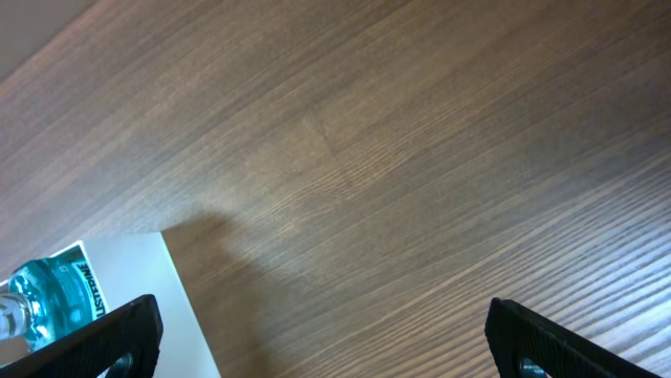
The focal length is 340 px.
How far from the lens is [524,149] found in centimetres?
32.7

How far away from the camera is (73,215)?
0.420 meters

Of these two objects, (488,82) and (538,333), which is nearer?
(538,333)

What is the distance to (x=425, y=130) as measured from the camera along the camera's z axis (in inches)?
13.58

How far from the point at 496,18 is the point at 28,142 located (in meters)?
0.579

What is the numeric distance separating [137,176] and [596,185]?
1.597 feet

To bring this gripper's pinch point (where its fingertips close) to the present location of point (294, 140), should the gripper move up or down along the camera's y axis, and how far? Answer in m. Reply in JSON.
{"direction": "up", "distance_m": 0.086}

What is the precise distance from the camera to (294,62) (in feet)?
1.231

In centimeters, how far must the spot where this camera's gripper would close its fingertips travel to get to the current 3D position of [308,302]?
27.8

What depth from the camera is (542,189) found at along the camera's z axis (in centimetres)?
32.2

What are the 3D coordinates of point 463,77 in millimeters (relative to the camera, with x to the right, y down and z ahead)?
(132, -111, 341)

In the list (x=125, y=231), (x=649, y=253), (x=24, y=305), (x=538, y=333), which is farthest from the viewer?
(x=125, y=231)

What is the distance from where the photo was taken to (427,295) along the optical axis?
0.336m

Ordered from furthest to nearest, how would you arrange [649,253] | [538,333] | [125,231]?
1. [125,231]
2. [649,253]
3. [538,333]

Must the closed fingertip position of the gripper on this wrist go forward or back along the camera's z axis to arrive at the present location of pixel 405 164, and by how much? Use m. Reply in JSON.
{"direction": "forward", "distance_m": 0.252}

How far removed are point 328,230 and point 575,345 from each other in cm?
29.7

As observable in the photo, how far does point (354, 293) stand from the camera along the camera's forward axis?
35.0 cm

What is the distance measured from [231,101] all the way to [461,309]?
329 millimetres

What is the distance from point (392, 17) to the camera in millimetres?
357

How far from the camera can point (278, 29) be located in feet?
1.249

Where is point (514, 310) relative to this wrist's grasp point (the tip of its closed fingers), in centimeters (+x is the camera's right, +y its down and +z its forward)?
(4.6, -0.4, -1.0)

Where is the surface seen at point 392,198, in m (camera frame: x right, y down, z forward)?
(0.061, 0.011, 0.347)

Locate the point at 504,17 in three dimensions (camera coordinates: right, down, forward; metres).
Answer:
(0.172, -0.170, 0.336)

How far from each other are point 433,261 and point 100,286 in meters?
0.300

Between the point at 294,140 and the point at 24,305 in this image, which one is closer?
the point at 24,305

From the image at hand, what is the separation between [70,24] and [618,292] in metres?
0.682

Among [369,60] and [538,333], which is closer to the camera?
[538,333]
